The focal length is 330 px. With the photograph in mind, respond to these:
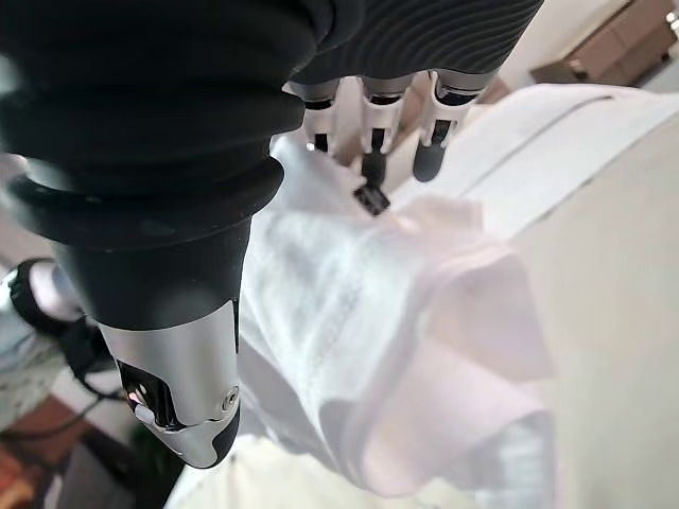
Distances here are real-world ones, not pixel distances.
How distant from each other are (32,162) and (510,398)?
10.9 cm

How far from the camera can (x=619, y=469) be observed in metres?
0.343

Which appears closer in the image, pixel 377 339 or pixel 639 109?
pixel 377 339

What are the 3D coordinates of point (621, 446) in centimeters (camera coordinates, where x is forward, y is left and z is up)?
(35.0, -30.8, -18.5)

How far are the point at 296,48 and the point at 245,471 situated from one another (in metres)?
0.913

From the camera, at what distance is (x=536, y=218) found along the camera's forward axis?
673 millimetres

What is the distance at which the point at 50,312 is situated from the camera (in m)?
0.228

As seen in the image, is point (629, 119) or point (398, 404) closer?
point (398, 404)

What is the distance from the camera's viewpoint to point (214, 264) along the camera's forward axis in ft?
0.231

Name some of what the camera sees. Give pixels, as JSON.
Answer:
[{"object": "garment", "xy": [403, 318]}]

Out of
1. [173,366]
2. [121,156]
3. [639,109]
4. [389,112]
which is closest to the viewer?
[121,156]

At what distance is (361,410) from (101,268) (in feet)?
0.257

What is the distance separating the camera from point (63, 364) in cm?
23.2

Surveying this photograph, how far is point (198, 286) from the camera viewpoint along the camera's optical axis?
7.3 centimetres

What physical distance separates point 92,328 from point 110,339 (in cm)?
15.6

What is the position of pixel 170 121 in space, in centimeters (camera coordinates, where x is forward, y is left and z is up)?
(4.8, 2.2, 2.1)

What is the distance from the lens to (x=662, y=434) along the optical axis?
33.2 centimetres

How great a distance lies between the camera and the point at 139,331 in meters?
0.081
